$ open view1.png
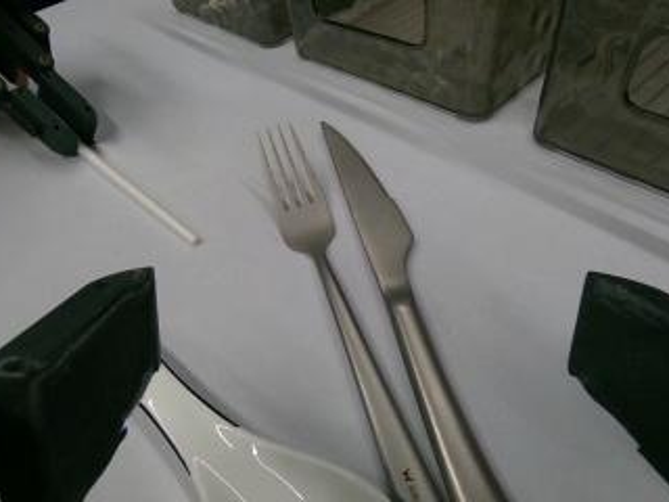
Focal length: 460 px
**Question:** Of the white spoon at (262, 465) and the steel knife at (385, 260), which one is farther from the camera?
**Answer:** I think the steel knife.

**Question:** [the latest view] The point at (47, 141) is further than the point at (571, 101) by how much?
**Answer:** The point at (47, 141) is 2.3 inches farther back.

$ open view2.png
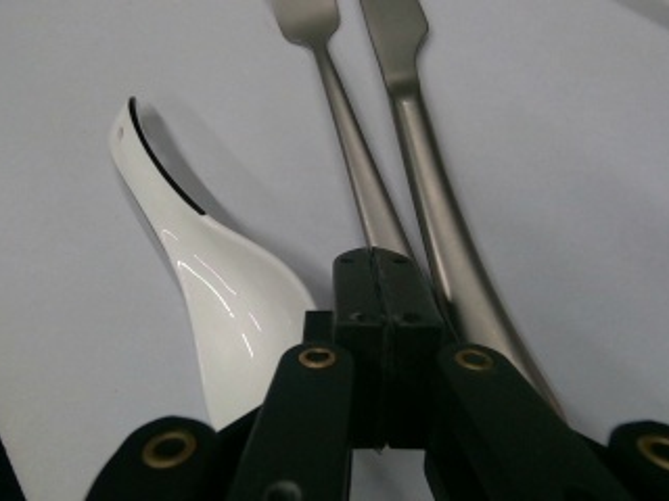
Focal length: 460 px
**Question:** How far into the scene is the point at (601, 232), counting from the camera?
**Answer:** It's roughly 4.9 inches from the lens.

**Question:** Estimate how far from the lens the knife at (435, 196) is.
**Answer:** The depth is 5.2 inches.

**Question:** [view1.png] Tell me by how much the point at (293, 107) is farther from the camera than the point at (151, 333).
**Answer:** by 7.4 inches

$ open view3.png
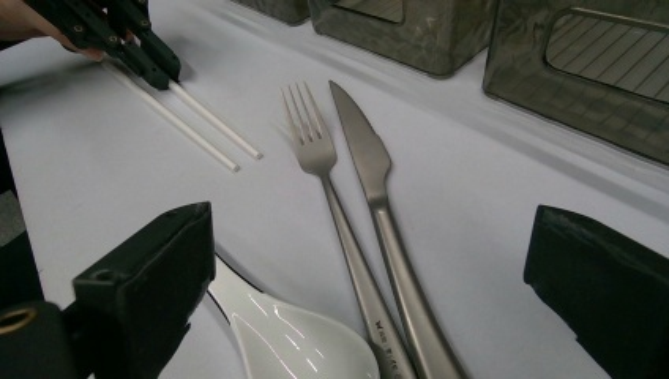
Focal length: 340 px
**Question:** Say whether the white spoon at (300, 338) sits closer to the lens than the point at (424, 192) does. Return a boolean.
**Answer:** true

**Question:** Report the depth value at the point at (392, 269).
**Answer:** Roughly 6.1 inches.

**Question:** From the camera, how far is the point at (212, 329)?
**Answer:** Close to 6.0 inches.

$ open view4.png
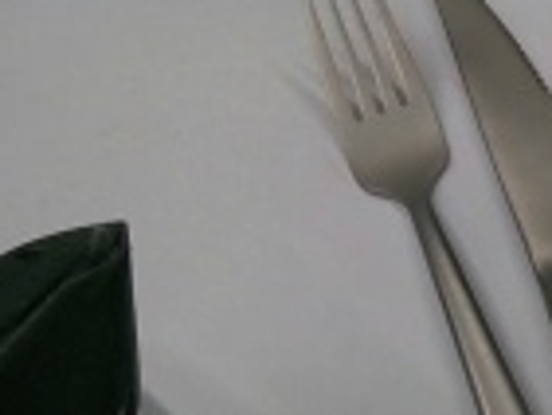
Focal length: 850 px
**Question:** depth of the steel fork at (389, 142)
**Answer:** Estimated at 7.9 inches.

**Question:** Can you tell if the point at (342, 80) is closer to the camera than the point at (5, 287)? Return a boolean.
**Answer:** false

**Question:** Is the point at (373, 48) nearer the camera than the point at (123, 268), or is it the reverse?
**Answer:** It's the point at (123, 268).

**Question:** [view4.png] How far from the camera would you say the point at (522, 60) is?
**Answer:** It's about 8.0 inches away.

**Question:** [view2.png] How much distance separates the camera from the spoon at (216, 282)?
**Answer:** About 4.3 inches.

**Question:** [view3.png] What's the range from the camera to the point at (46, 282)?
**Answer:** 7.4 inches from the camera.

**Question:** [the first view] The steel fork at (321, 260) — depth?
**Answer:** Approximately 7.3 inches.

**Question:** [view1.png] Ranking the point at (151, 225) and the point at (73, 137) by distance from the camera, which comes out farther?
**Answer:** The point at (73, 137), by depth.

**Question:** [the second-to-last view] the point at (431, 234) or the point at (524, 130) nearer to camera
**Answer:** The closer one is the point at (431, 234).

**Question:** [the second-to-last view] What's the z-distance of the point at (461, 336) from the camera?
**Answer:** About 5.2 inches.

